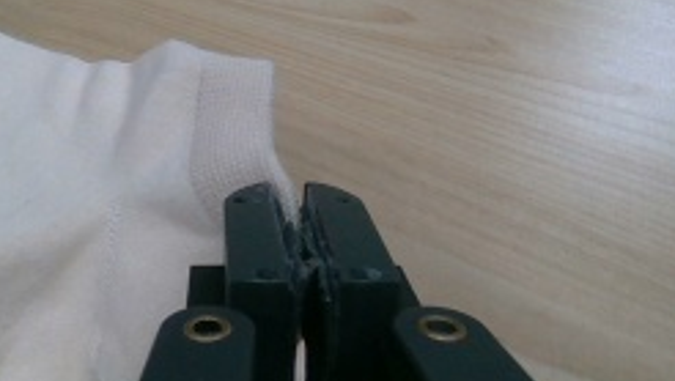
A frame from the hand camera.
Along the viewing direction, how far away is the point at (201, 357), in cm?
=> ~6.6 centimetres
Along the viewing direction, how far away is the point at (448, 360), in cm?
=> ~7.0 centimetres
Along the viewing direction, how far away is the point at (462, 264), in cm?
=> ~17.7 centimetres
Along the viewing direction, how far away is the point at (632, 121), in cm?
=> ~21.3 centimetres
